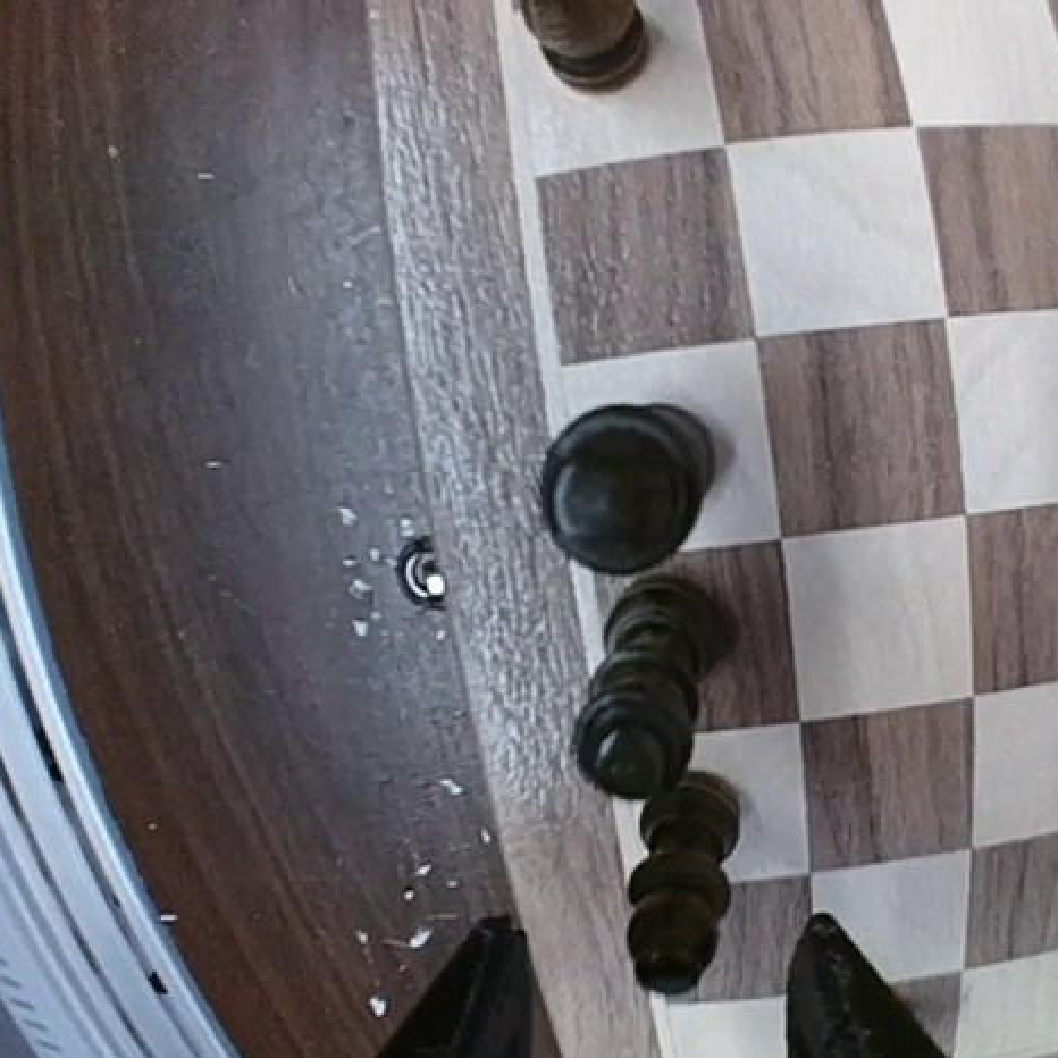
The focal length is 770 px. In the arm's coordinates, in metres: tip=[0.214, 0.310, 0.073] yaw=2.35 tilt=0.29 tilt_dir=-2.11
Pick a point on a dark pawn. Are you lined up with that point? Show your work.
Dark pawn: at (691, 823)
Spot straight below the gripper: (657, 952)
Gap right in the image ≈ 0.003 m
Gap up in the image ≈ 0.008 m
Image right, in the arm's axes = (cos(yaw), sin(yaw)) = (cos(2.35), sin(2.35)) = (-0.703, 0.711)
Image up, in the arm's axes = (-sin(yaw), cos(yaw)) = (-0.711, -0.703)
Move = gap right × image right + gap up × image up = 0.003 × (-0.703, 0.711) + 0.008 × (-0.711, -0.703) = (-0.008, -0.003) m
Goal = tip + move = (0.214, 0.310) + (-0.008, -0.003) = (0.206, 0.307) m
Distance to move = √((-0.008)² + (-0.003)²) = 0.009 m
Lined up (within 0.02 m)? 0.009 < 0.02, so yes
